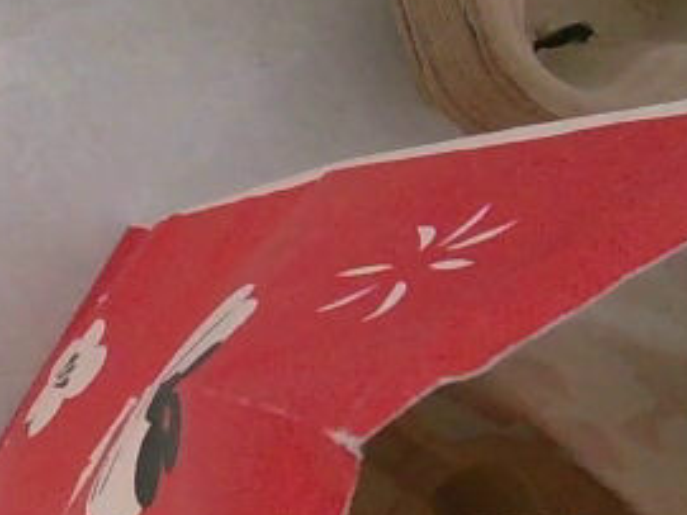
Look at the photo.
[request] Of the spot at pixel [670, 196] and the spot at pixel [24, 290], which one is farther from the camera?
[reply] The spot at pixel [24, 290]
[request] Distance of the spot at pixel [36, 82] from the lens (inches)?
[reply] 12.4 inches
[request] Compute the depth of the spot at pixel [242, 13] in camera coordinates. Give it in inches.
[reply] 13.6 inches
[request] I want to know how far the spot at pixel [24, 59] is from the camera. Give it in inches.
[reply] 12.3 inches
